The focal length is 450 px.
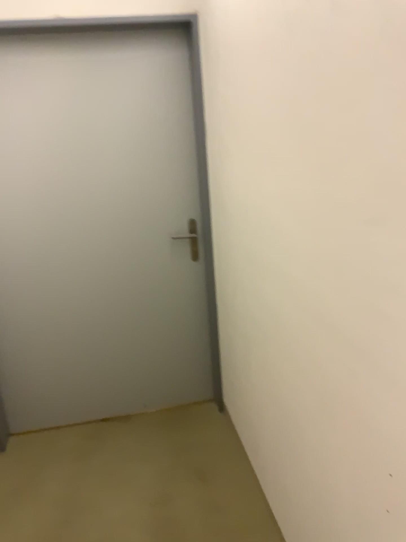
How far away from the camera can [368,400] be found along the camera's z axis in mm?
937

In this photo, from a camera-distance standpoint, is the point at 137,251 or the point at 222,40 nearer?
the point at 222,40

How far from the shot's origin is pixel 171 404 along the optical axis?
2619 millimetres

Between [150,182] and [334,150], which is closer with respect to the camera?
[334,150]

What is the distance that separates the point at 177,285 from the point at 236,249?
0.68m

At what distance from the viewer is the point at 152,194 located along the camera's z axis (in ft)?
7.58

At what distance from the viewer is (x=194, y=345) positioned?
8.42 feet

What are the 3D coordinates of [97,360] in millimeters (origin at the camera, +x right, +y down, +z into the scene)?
(-572, 517, 2479)

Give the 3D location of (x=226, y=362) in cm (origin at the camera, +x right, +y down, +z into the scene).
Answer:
(12, 50, 234)

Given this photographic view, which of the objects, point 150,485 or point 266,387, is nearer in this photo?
point 266,387

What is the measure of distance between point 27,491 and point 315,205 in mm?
1867

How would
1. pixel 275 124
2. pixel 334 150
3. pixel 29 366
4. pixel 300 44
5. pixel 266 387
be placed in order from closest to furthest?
1. pixel 334 150
2. pixel 300 44
3. pixel 275 124
4. pixel 266 387
5. pixel 29 366

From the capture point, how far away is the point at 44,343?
2.39 m

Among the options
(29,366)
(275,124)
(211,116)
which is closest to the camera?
(275,124)

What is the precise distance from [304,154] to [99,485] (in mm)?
1761

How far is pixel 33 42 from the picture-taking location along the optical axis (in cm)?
202

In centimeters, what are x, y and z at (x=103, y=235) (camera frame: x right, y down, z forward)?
(-50, -15, 231)

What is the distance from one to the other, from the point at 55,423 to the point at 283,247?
184cm

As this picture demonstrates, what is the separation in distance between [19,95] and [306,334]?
1701 millimetres

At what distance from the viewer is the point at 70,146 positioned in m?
2.17

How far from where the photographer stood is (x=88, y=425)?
252cm

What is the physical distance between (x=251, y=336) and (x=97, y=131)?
1.22 m

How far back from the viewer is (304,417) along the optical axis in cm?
132
